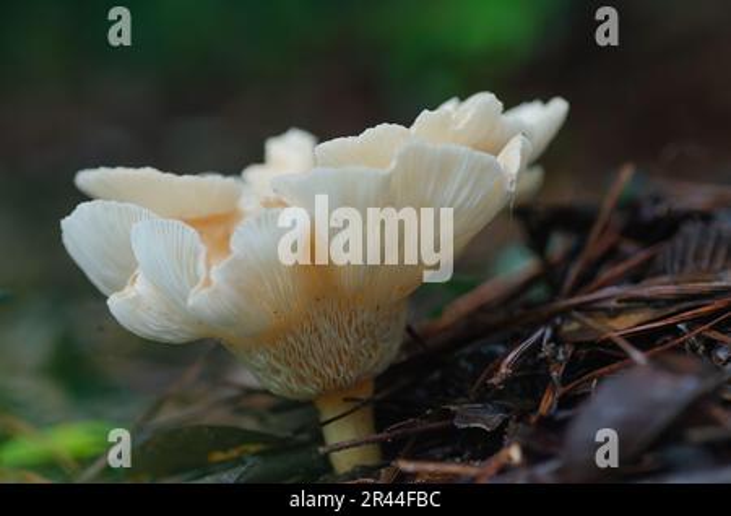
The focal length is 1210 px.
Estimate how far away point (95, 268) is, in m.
0.199
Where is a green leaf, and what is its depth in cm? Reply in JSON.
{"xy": [195, 450], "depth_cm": 21.6}
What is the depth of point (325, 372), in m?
0.198
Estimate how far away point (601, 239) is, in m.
0.257
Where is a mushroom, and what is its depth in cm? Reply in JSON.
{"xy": [281, 304], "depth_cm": 18.6}
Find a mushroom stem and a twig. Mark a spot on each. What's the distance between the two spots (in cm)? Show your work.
Mushroom stem: pixel (348, 425), depth: about 20.6 cm
Twig: pixel (385, 437), depth: about 19.5 cm
Offset across the image: about 0.6 cm
Depth offset = 20.6 - 19.5 = 1.1 cm
Straight-line distance = sqrt(offset across the image^2 + depth offset^2) = sqrt(0.6^2 + 1.1^2) = 1.3 cm
